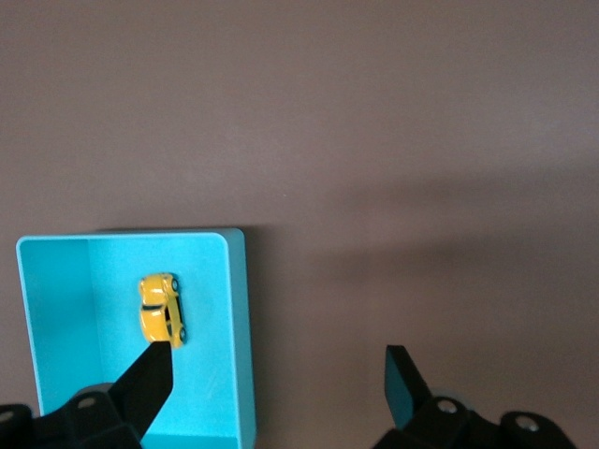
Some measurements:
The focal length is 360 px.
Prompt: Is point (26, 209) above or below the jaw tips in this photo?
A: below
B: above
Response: B

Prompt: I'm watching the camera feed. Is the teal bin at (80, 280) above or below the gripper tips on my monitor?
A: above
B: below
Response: A

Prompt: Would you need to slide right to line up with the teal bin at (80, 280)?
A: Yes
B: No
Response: B

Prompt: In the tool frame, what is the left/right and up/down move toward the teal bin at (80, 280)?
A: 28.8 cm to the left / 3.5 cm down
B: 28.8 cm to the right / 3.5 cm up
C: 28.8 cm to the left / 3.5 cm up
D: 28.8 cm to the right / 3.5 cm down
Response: A

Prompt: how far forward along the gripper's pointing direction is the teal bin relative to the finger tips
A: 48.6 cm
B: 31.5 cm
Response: B

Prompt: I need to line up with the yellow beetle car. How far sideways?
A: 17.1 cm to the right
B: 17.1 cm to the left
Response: B

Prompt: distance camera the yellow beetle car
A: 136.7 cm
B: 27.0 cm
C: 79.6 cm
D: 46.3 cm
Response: D

